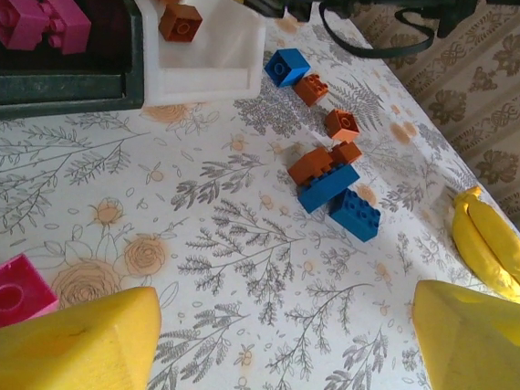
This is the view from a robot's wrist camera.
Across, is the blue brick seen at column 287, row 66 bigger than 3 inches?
no
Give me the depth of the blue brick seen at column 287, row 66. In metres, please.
About 0.42 metres.
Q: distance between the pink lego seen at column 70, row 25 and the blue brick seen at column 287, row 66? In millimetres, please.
~226 millimetres
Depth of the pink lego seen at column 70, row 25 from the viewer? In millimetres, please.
I'd estimate 265 millimetres.
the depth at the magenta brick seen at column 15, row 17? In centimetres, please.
Around 24 centimetres.
